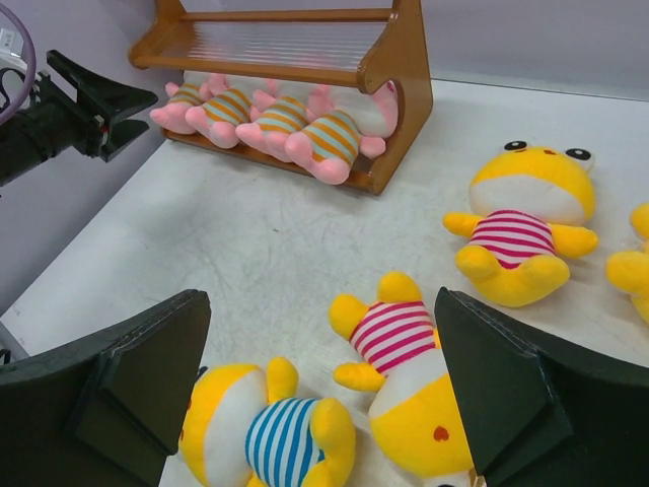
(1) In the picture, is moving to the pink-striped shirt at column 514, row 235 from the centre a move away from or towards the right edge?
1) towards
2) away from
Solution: 1
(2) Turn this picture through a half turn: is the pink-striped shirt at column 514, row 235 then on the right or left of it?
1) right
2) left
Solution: 2
